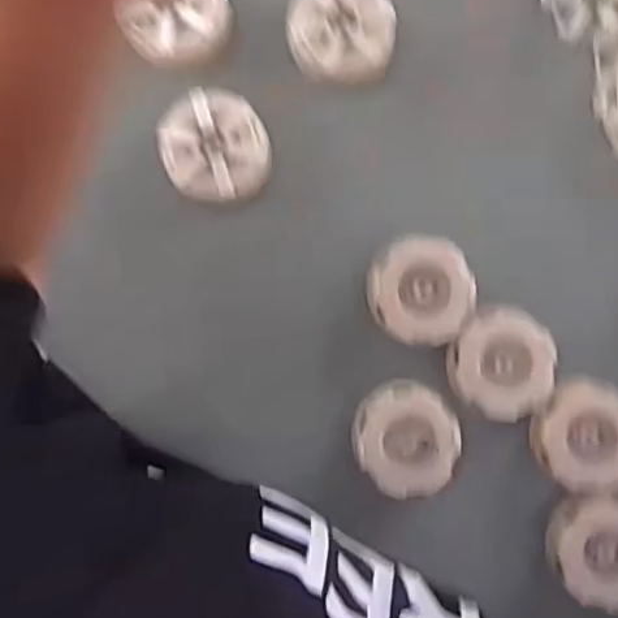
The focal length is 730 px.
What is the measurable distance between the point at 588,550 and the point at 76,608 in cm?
28.5

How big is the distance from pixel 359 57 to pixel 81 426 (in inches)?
10.16

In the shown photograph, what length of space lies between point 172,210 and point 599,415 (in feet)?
0.94

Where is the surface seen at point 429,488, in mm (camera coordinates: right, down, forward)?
(71, 105, 433)

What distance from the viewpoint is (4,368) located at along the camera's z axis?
31.6 cm

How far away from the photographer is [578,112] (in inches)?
17.67

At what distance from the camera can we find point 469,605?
36.6 centimetres

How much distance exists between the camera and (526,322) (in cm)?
43.5

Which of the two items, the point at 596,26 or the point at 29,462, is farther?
the point at 596,26

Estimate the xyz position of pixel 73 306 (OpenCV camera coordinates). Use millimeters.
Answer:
(-135, -2, 426)

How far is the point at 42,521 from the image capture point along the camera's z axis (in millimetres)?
328

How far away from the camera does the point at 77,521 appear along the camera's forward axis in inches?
13.51

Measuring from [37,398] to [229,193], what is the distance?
165 millimetres

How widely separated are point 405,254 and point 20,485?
0.24 m

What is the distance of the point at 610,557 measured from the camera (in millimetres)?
434

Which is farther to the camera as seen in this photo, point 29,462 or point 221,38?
point 221,38

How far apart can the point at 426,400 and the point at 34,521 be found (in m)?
0.22

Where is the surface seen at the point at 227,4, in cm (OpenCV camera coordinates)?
(-4.9, -18.1, 43.0)

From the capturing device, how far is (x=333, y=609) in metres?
0.33

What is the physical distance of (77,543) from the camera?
342 mm

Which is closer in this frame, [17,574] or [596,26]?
[17,574]
